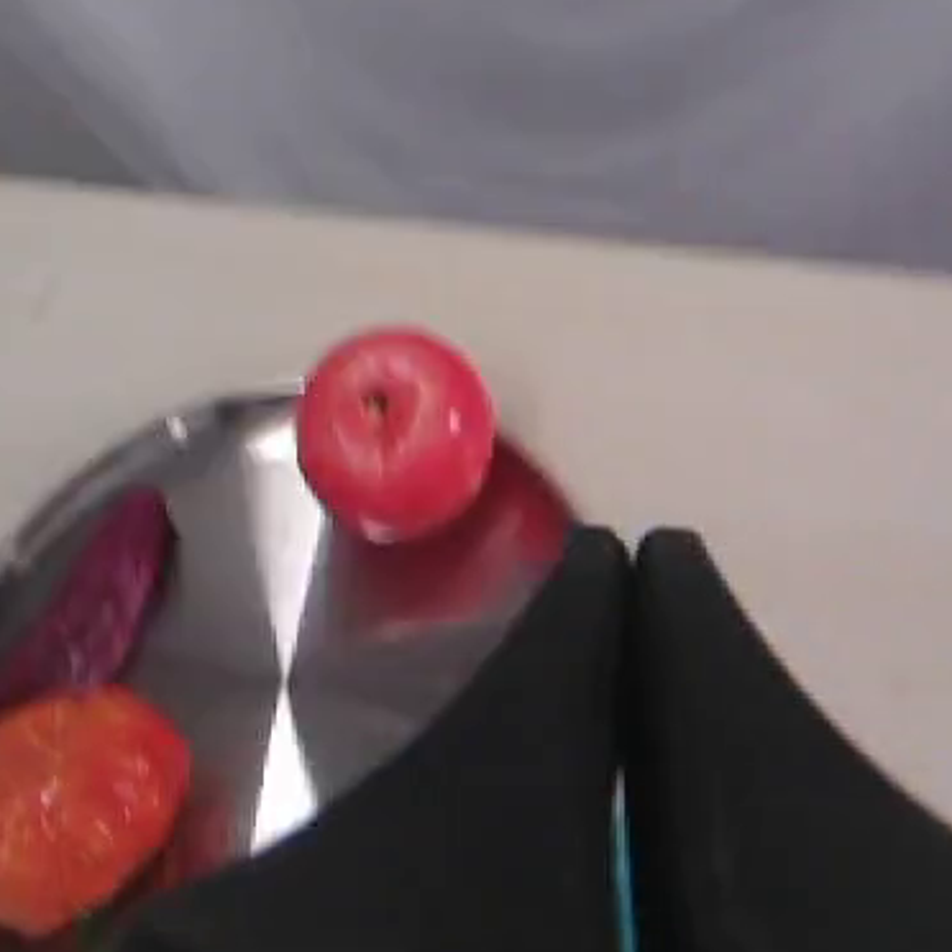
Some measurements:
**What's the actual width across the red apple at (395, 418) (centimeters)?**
8.0 cm

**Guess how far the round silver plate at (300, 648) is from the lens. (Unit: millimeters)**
530 mm

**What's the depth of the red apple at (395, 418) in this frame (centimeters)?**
50.4 cm

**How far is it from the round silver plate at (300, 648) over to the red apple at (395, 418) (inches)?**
4.4 in

